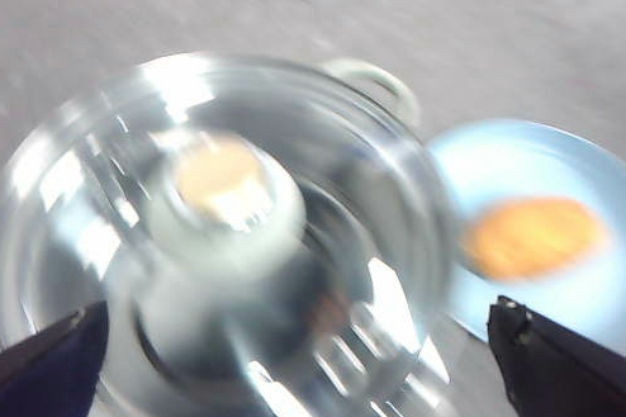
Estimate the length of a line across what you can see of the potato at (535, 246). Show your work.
Physical span ~ 6.0 cm
Endpoints: (530, 196), (539, 278)
Apparent span = sqrt((539 - 530)**2 + (278 - 196)**2) = 82 px
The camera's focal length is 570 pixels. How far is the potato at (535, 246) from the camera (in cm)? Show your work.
Depth = focal length * physical span / apparent span = 570 * 6.0 / 82 = 41.7 cm
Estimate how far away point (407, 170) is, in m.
0.331
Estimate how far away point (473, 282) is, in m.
0.436
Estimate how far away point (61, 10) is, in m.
0.559
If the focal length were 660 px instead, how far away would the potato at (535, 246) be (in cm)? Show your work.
Depth = focal length * physical span / apparent span = 660 * 6.0 / 82 = 48.3 cm
